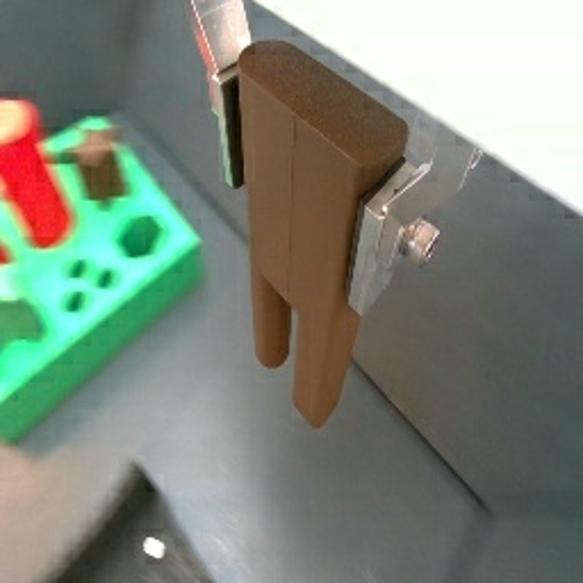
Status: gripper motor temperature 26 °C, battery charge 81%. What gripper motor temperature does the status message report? The gripper motor temperature is reported as 26 °C.
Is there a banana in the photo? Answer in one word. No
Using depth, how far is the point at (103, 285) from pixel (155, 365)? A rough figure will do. Somewhere around 8 centimeters.
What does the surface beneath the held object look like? It is a smooth, plain grey surface.
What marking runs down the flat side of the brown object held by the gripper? A thin, straight seam line runs down its side.
